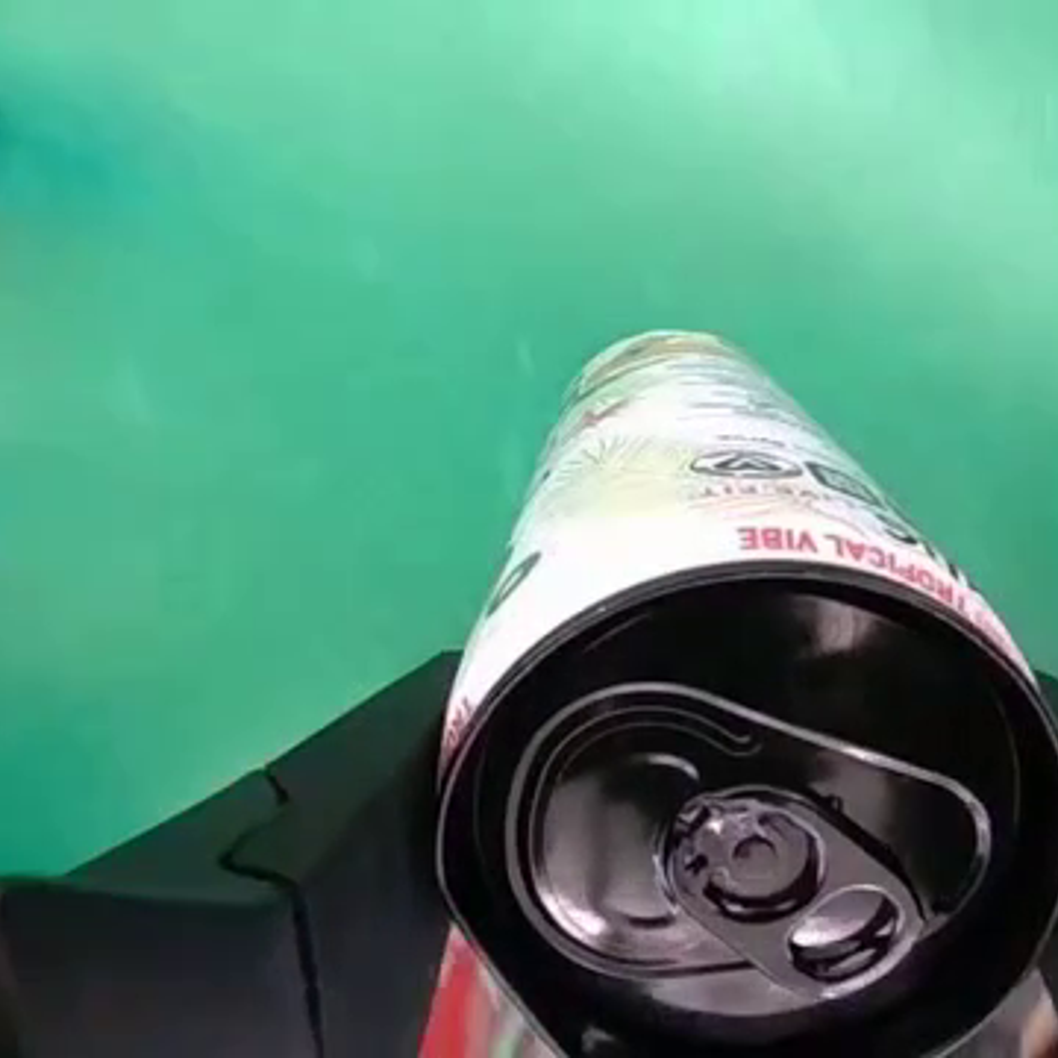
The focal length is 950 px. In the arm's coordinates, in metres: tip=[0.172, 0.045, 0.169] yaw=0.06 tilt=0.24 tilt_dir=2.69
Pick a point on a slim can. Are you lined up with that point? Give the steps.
Slim can: pixel (747, 692)
Going straight down, the gripper lands at: (729, 696)
Offset right in the image ≈ 0.005 m
Offset up in the image ≈ 0.014 m
Image right, in the arm's axes = (cos(yaw), sin(yaw)) = (cos(0.06), sin(0.06)) = (0.998, 0.060)
Image up, in the arm's axes = (-sin(yaw), cos(yaw)) = (-0.060, 0.998)
Move = offset right · image right + offset up · image up = 0.005 · (0.998, 0.060) + 0.014 · (-0.060, 0.998) = (0.004, 0.014) m
New position = tip + move = (0.172, 0.045) + (0.004, 0.014) = (0.176, 0.059) m
Length of the move = √(0.004² + 0.014²) = 0.015 m
Lined up (within 0.02 m)? 0.015 < 0.02, so yes
